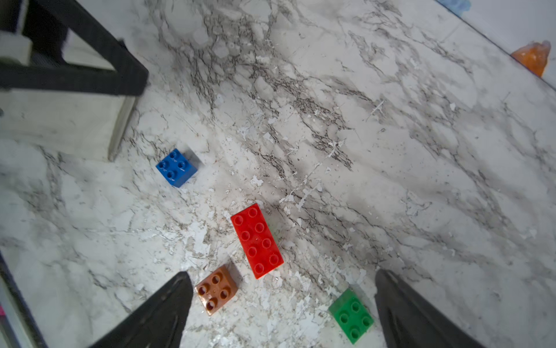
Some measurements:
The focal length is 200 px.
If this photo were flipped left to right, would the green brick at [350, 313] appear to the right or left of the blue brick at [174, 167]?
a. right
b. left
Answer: b
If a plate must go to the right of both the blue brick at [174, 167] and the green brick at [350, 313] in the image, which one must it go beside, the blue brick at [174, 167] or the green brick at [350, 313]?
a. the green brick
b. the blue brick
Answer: a
